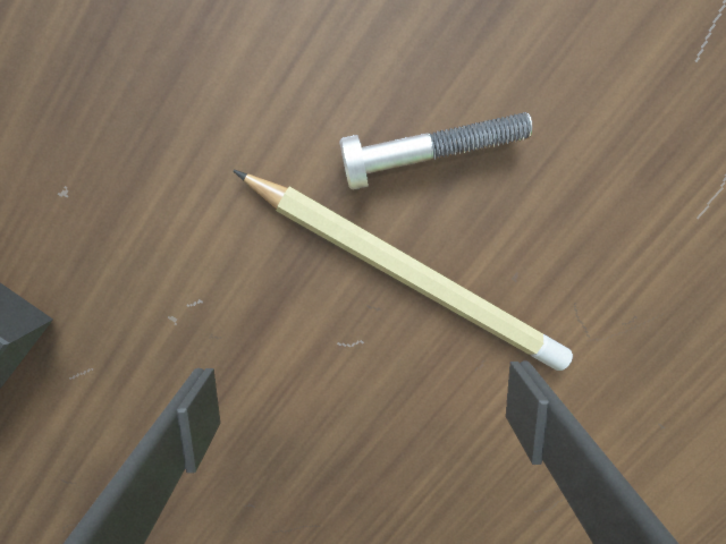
Input: Need depth of the bolt at column 429, row 146 from the camera. In centimeters, please. Reply in plain English.
Output: The bolt at column 429, row 146 sits 12 cm from the camera.
Input: Need depth of the surface at column 554, row 11 from the camera. In centimeters, please. Reply in plain English.
Output: The surface at column 554, row 11 sits 12 cm from the camera.
Input: Need depth of the surface at column 425, row 439 from the camera. In centimeters, please. Reply in plain English.
Output: The surface at column 425, row 439 sits 16 cm from the camera.
Input: Need depth of the pencil at column 408, row 271 from the camera. In centimeters, please. Reply in plain English.
Output: The pencil at column 408, row 271 sits 14 cm from the camera.
